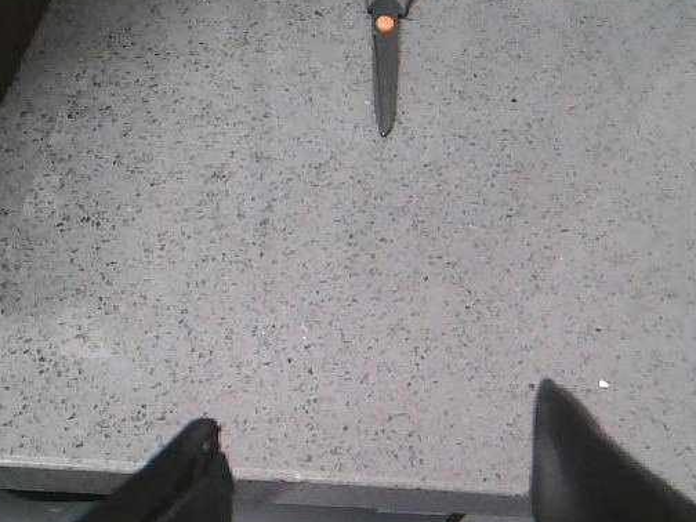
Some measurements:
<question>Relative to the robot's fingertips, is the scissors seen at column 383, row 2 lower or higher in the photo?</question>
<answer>higher</answer>
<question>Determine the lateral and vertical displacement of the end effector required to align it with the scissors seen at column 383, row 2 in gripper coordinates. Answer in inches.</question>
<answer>right by 0.1, up by 3.2</answer>
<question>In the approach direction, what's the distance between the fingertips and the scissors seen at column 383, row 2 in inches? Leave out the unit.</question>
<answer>13.2</answer>
